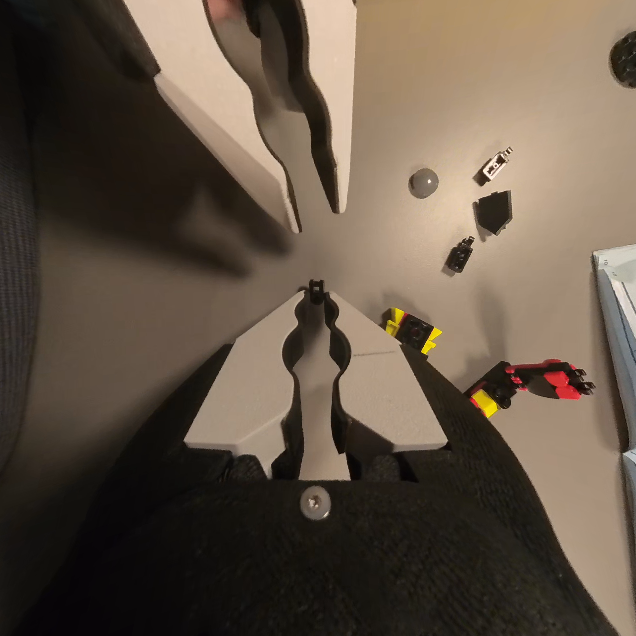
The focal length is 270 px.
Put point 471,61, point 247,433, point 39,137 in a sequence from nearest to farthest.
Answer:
1. point 247,433
2. point 39,137
3. point 471,61

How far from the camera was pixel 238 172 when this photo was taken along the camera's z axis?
0.319 feet

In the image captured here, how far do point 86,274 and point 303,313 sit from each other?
0.403 feet

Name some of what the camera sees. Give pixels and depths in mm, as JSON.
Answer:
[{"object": "round black knob", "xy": [624, 63], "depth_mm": 168}]

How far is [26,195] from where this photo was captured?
13.6 centimetres

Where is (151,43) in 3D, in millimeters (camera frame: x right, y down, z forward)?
(-45, -74, 72)

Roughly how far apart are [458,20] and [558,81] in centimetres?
7.3

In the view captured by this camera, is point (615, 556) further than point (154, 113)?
Yes

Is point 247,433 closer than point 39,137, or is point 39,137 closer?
point 247,433

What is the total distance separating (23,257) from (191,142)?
4.05 inches

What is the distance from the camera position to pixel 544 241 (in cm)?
16.9

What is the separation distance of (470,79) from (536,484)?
257 millimetres

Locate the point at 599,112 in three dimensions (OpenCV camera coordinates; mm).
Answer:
(179, -131, 170)

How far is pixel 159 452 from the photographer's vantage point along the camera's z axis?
0.205 ft

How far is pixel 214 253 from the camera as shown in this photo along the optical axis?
15.1cm

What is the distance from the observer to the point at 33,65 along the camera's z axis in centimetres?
14.0

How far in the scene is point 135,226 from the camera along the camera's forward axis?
14.7 cm

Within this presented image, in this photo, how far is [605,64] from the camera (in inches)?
6.67
